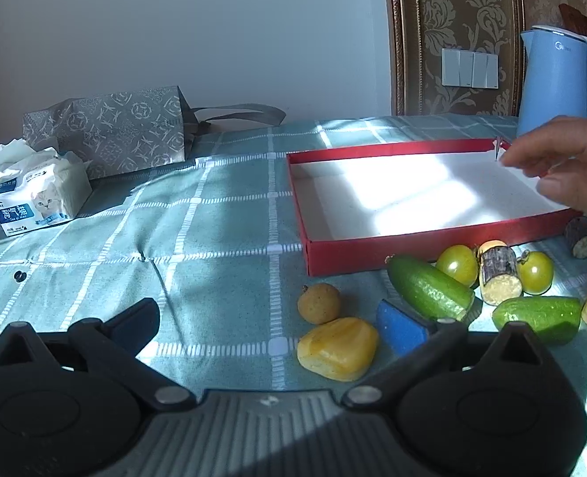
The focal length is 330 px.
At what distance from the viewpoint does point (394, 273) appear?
228 mm

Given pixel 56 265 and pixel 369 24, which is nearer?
pixel 56 265

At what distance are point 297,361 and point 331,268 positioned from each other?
0.266ft

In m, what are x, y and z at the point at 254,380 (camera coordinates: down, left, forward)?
(0.086, 0.022, 0.184)

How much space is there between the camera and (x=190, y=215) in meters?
0.345

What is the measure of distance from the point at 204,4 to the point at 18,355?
750mm

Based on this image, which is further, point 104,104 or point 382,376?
point 104,104

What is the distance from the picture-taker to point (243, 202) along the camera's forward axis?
363 mm

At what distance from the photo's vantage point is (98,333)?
3.24 inches

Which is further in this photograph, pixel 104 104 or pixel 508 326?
pixel 104 104

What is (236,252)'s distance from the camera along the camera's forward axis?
289 mm

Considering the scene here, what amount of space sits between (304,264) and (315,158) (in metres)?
0.198

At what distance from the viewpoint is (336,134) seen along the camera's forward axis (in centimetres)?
53.2

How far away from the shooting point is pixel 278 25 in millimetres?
610

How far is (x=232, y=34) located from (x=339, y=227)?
0.560 metres

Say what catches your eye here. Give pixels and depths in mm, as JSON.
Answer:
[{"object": "white wall", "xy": [168, 28], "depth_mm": 588}, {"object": "tabletop", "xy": [191, 249], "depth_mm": 296}]

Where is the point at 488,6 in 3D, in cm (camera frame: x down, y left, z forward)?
(-54.0, -48.6, 53.3)

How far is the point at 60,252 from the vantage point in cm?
30.0
